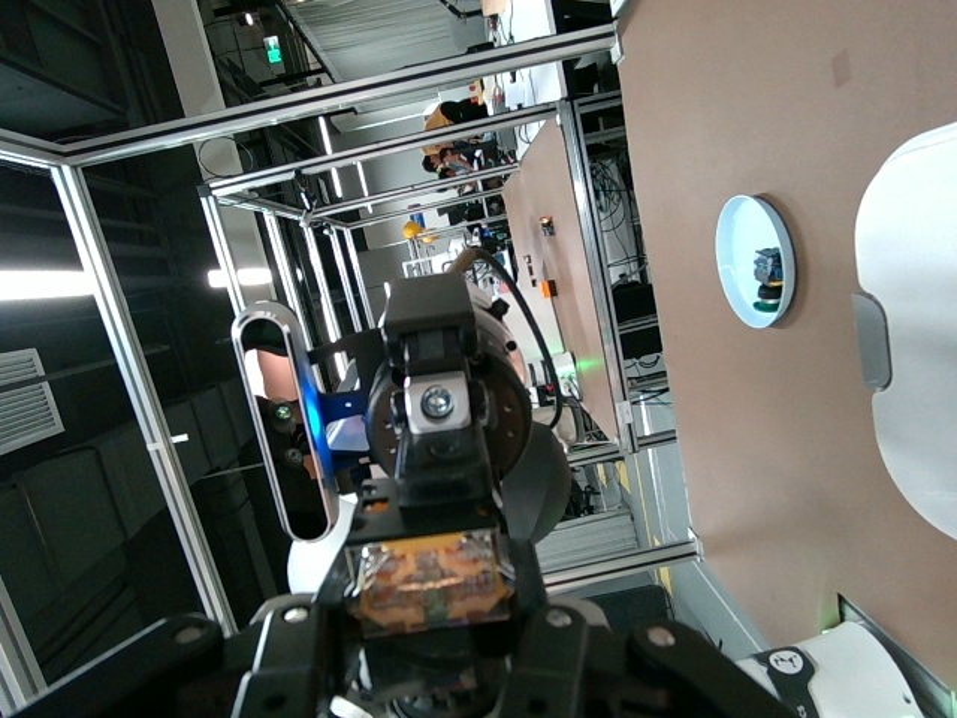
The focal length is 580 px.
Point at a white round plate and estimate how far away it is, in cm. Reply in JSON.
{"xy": [749, 223], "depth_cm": 78.3}
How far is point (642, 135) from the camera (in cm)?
115.0
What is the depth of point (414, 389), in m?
0.183
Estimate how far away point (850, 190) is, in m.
0.587
